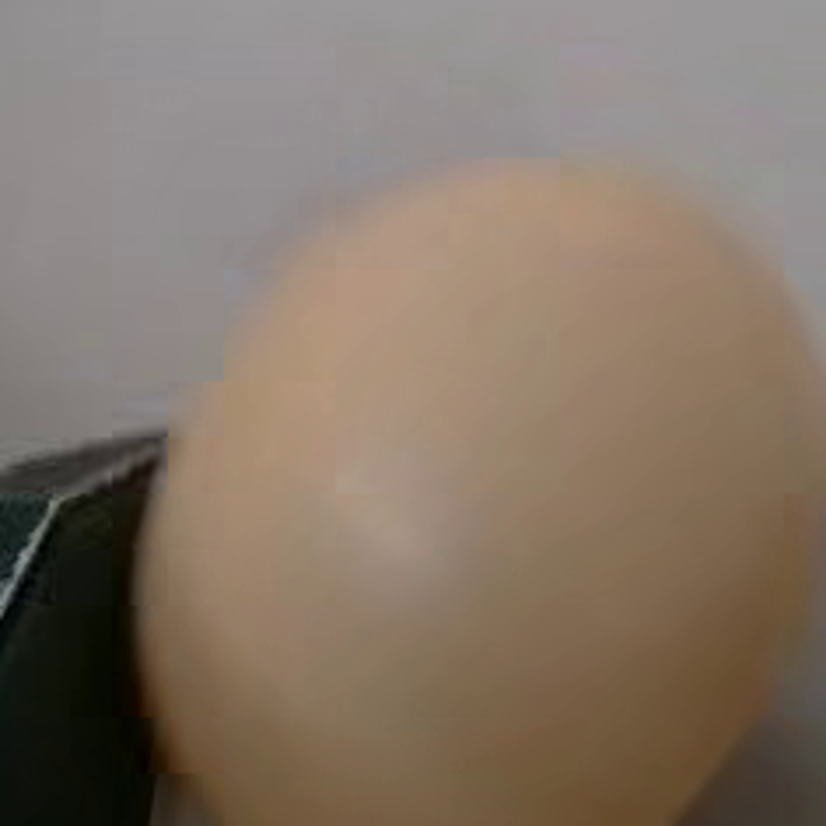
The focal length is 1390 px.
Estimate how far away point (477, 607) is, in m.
0.073
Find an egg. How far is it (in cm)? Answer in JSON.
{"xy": [484, 526], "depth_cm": 7.4}
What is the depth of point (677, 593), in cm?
7.7
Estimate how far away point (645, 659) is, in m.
0.076
